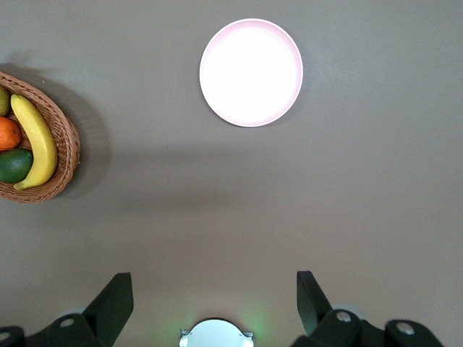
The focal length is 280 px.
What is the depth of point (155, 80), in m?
0.566
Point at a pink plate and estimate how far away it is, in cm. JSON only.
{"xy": [251, 61], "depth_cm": 54.0}
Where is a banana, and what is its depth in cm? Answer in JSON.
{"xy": [27, 115], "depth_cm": 55.0}
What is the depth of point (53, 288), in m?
0.699
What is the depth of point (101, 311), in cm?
11.4
